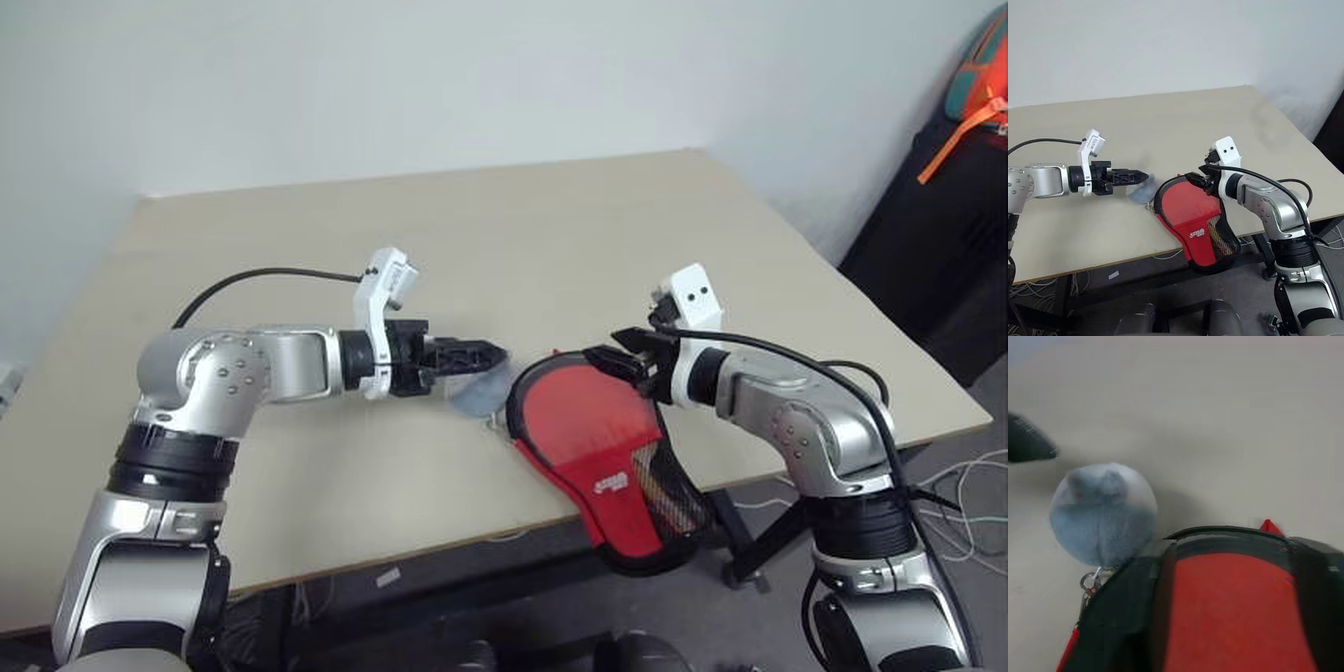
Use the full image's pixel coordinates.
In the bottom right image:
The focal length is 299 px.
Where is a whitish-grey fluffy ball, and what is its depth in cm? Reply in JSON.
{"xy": [1103, 513], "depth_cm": 18.6}
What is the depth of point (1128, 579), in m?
0.07
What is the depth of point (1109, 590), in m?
0.07
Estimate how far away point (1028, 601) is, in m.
0.22
